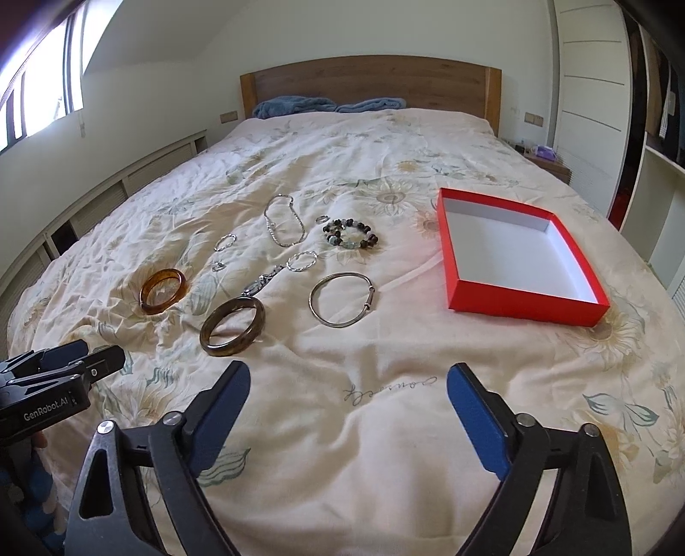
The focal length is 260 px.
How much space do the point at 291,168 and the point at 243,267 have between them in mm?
339

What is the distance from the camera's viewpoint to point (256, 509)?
11.7 cm

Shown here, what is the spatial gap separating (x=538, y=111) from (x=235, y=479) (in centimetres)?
237.3

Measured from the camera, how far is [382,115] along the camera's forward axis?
1.13 m

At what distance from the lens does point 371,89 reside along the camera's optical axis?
54.21 inches

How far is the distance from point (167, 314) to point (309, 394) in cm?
20.2

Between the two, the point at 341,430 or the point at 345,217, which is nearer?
the point at 341,430

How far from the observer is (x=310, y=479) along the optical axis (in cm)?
13.9

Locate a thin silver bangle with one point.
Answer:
[342,299]

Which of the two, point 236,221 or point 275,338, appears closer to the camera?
point 275,338

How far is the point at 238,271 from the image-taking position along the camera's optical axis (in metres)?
0.31

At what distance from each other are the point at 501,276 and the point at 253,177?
0.58m

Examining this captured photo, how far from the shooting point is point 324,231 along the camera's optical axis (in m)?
0.36

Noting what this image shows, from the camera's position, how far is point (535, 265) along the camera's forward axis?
28.7 cm

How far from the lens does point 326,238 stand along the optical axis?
0.35 metres

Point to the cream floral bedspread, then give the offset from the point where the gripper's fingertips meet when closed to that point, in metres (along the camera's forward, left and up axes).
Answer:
(342, 427), offset (0.044, 0.006, -0.062)

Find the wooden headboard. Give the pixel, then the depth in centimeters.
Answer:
(367, 81), 134.4 centimeters

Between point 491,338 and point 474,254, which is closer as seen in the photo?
point 491,338

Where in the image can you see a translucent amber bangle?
[162, 291]

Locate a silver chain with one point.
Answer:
[282, 223]

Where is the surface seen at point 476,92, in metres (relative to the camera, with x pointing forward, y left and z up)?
(1.248, -0.861, 1.350)

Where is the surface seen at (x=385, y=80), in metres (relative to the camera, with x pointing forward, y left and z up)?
(1.322, -0.245, 1.400)

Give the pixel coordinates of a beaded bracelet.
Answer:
[351, 235]
